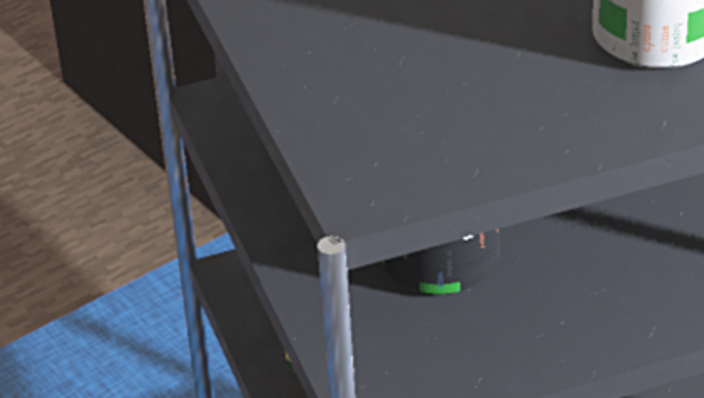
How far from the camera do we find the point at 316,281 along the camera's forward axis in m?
1.181

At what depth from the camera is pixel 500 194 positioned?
1015mm

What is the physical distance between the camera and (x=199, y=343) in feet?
4.751

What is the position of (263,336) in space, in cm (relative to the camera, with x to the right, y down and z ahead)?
(-5.5, 8.5, 135.1)

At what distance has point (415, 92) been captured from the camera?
1079 millimetres

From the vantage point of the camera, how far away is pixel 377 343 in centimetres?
114.1

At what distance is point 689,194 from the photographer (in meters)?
1.222

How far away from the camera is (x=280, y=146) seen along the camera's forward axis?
1051 millimetres

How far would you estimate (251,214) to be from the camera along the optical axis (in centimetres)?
122.7

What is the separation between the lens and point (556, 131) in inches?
41.33
